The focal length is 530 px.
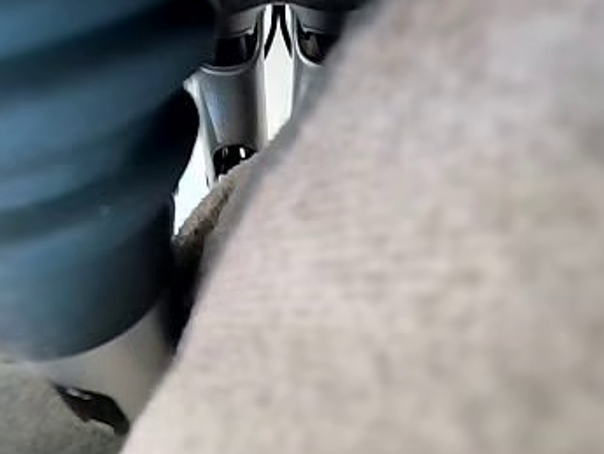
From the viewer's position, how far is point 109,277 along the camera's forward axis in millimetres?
65

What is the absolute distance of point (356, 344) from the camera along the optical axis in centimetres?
6.9

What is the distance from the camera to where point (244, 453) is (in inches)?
2.71

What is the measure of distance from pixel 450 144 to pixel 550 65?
0.015 metres

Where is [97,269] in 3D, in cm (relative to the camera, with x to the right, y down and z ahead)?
(-2.4, 0.5, 6.2)

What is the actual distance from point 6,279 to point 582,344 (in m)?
0.061

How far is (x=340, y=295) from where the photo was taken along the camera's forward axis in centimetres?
7.3

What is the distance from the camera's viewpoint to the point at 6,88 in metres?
0.049

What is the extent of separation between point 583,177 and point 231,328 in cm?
5.1

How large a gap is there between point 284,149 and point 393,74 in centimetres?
1.9

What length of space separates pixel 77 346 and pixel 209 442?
2.2 cm

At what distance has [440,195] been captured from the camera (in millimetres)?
69

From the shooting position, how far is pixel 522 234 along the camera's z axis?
0.207ft

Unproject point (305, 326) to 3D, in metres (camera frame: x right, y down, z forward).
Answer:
(0.001, 0.014, 0.074)

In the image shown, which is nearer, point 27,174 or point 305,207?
point 27,174

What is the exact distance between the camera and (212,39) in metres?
0.069

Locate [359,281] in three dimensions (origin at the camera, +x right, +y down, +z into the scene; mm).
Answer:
(8, 7, 72)

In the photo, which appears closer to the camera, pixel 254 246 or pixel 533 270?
pixel 533 270

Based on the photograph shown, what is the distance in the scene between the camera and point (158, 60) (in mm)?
63
